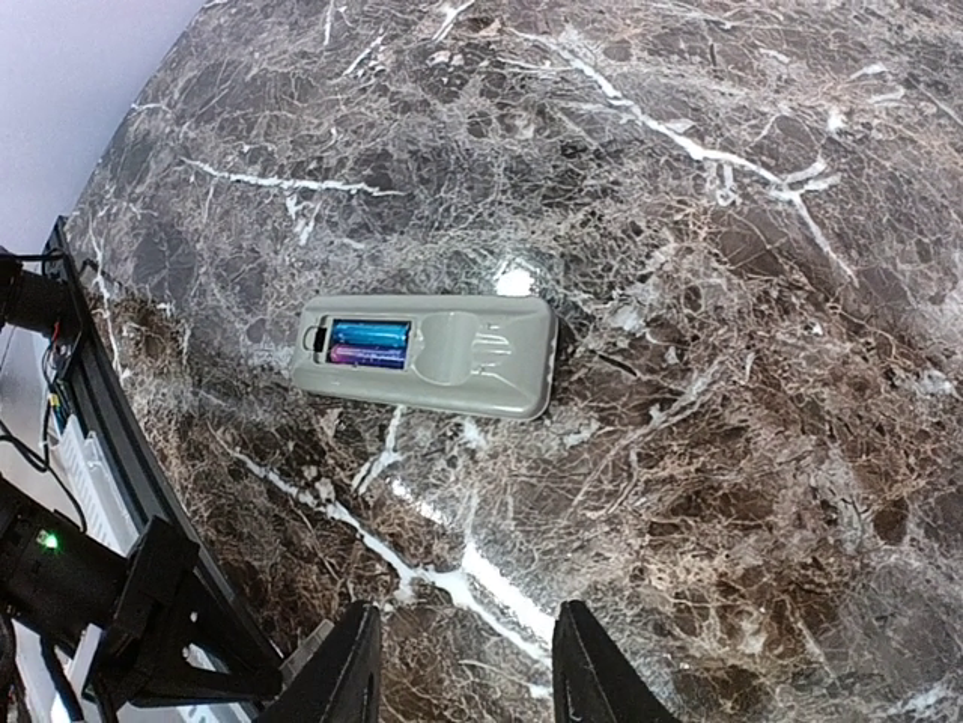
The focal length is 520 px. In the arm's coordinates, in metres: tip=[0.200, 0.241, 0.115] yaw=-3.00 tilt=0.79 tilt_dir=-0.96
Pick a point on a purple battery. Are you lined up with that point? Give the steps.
Purple battery: at (379, 357)
Going straight down, the gripper lands at: (584, 555)
Error right in the picture ≈ -0.083 m
Error up in the picture ≈ 0.084 m
Picture right, in the arm's axes = (cos(yaw), sin(yaw)) = (cos(-3.00), sin(-3.00)) = (-0.990, -0.141)
Picture up, in the arm's axes = (-sin(yaw), cos(yaw)) = (0.141, -0.990)
Move = error right × picture right + error up × picture up = -0.083 × (-0.990, -0.141) + 0.084 × (0.141, -0.990) = (0.094, -0.071) m
Goal = tip + move = (0.200, 0.241) + (0.094, -0.071) = (0.294, 0.170) m
Distance to move = √(0.094² + (-0.071)²) = 0.118 m
Lined up (within 0.02 m)? 0.118 ≥ 0.02, so no
